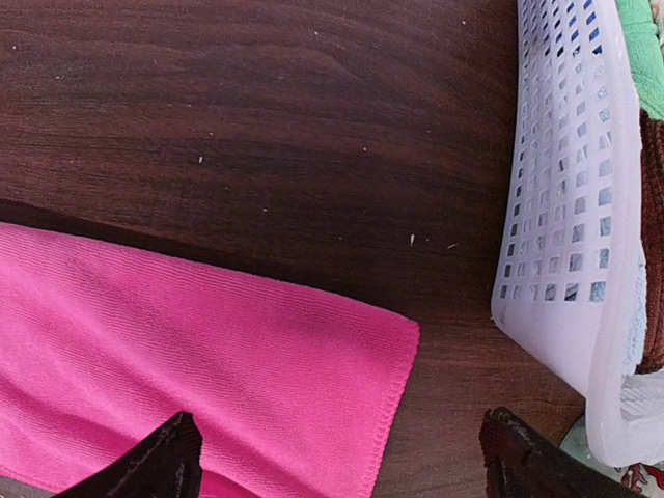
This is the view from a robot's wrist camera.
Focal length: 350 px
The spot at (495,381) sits 7.0 inches from the camera.
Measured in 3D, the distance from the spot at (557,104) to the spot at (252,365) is 7.1 inches.
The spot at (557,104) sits 5.2 inches from the camera.
